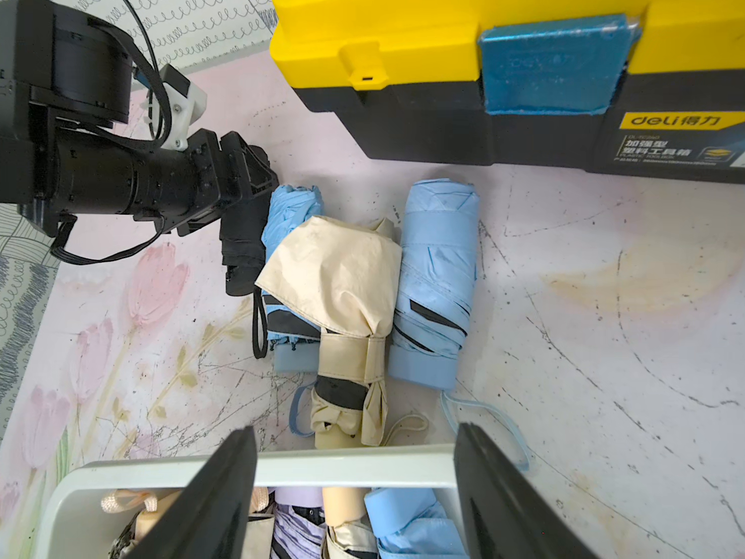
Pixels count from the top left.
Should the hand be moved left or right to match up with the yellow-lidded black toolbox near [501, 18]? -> right
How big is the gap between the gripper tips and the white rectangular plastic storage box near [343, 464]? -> 6.8 centimeters
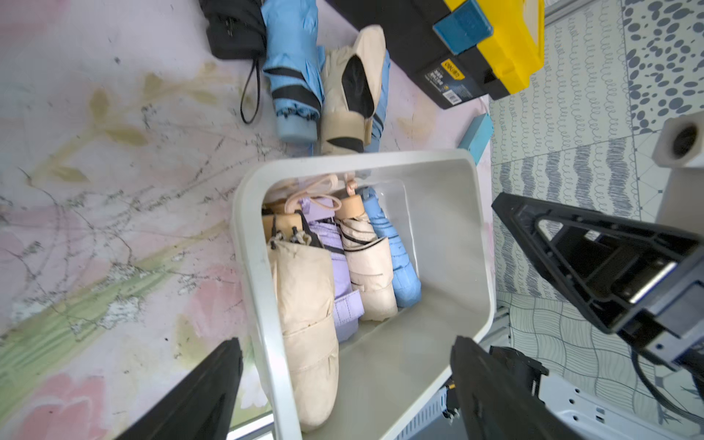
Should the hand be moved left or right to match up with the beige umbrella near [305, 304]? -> left
